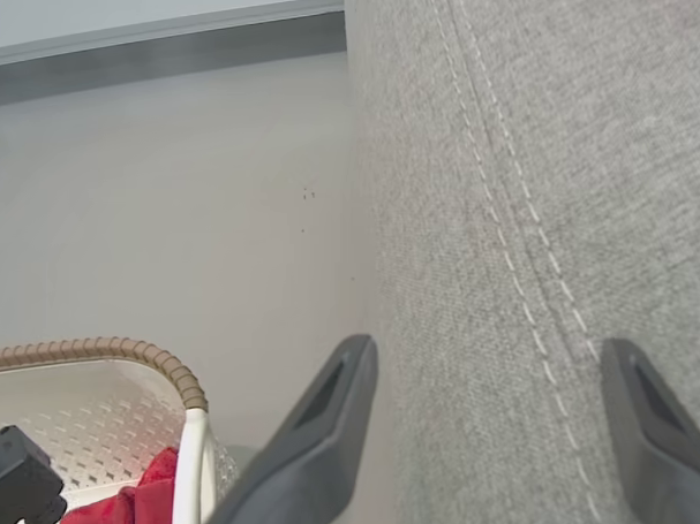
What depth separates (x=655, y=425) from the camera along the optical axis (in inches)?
2.86

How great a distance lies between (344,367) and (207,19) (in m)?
0.735

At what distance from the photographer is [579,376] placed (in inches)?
3.64

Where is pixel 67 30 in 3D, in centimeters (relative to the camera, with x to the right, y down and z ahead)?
(-32.1, -26.6, 74.1)

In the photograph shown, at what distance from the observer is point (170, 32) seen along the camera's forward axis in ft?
2.468

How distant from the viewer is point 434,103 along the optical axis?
158 millimetres

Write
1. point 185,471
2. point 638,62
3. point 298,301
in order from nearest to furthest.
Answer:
1. point 638,62
2. point 185,471
3. point 298,301

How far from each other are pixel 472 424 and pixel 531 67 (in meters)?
0.084

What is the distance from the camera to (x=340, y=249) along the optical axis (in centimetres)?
54.9

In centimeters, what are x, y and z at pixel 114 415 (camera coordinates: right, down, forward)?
(-14.8, 9.9, 38.7)

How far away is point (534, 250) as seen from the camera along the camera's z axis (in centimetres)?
11.0

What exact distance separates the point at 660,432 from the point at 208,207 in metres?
0.584

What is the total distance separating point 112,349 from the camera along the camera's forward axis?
343 millimetres

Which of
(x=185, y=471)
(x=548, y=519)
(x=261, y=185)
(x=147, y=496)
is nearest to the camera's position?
(x=548, y=519)

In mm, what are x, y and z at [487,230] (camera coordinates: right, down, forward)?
(30, -7, 122)

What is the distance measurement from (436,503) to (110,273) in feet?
1.740

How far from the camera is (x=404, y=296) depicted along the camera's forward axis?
0.151 meters

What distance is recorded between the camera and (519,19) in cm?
14.3

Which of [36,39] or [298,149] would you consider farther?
[36,39]

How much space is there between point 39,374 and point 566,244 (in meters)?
0.340

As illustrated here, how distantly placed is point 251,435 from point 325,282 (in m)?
0.150

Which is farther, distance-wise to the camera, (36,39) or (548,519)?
(36,39)
